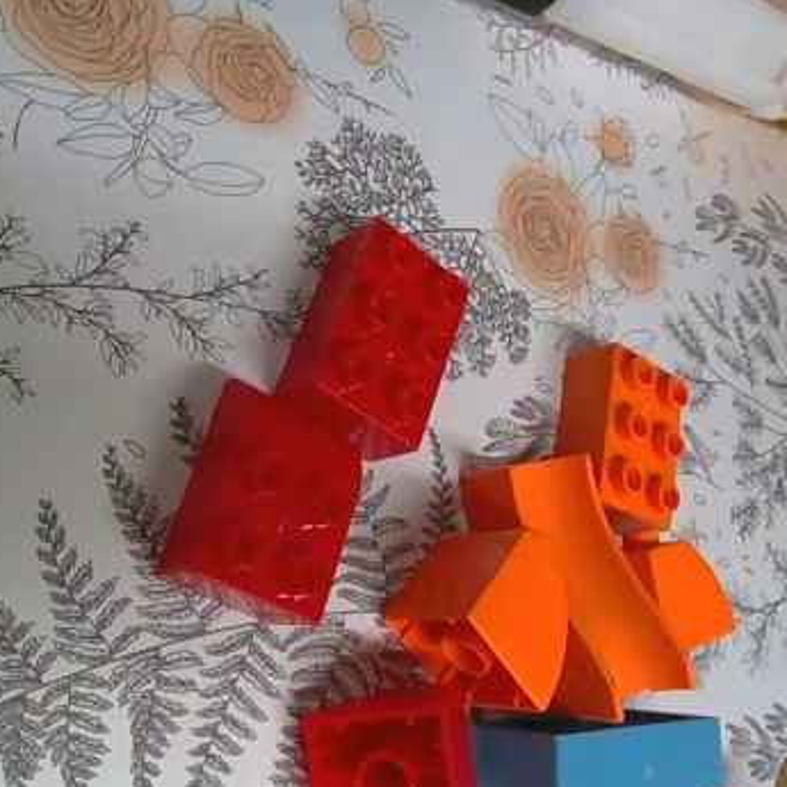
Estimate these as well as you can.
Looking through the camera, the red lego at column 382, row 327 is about 0.205 m away.
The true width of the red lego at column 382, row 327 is 0.035 m.
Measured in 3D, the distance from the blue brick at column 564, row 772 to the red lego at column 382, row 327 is 0.110 m.
